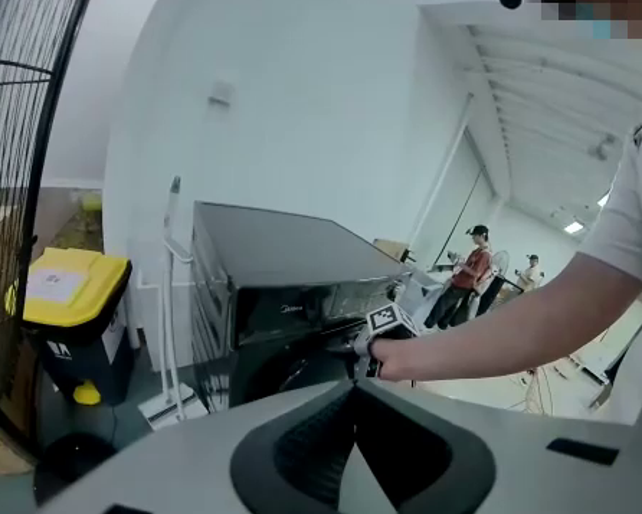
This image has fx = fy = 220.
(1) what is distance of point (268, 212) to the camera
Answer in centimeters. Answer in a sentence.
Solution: The range from the camera to point (268, 212) is 79.4 cm.
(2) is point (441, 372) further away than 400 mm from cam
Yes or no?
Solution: no
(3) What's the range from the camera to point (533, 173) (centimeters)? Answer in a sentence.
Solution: Seen from the camera, point (533, 173) lies at a depth of 243.7 cm.
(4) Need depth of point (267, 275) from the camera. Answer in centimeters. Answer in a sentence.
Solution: The range from the camera to point (267, 275) is 38.2 cm.
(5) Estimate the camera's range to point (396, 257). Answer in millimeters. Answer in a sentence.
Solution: Along the camera's viewing axis, point (396, 257) is 2021 mm out.
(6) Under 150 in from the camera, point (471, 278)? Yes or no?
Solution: yes
